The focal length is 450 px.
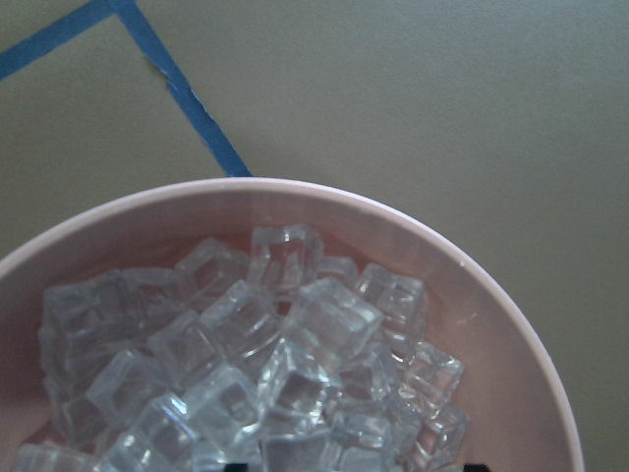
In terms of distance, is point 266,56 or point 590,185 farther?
point 590,185

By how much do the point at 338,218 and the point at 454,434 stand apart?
0.103m

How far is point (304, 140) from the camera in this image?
22.4cm

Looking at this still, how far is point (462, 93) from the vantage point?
0.236 metres

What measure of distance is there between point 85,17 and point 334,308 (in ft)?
0.584

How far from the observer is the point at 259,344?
159mm

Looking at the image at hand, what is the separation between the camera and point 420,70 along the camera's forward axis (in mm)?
233

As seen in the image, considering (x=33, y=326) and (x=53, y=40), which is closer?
(x=33, y=326)

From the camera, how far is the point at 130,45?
21.3cm

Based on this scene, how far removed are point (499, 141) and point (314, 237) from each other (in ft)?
0.437

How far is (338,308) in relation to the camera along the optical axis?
0.154 metres

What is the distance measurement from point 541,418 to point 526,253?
0.113m

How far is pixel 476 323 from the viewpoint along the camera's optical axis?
0.509ft

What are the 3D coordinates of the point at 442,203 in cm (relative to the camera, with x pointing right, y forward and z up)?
(6.5, 23.4, 1.6)

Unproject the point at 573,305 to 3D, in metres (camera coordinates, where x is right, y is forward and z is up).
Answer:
(0.139, 0.244, -0.038)

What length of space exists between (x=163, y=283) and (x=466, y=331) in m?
0.111

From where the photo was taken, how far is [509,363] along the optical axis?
5.92 inches

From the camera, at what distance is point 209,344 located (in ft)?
0.523

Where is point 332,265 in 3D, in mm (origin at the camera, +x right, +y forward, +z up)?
(6, 169, -11)

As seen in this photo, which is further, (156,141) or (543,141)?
(543,141)

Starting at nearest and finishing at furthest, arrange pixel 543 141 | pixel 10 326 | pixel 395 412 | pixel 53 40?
pixel 10 326 → pixel 395 412 → pixel 53 40 → pixel 543 141

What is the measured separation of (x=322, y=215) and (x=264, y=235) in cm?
3.2

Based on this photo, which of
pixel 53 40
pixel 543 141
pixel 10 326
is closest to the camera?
pixel 10 326
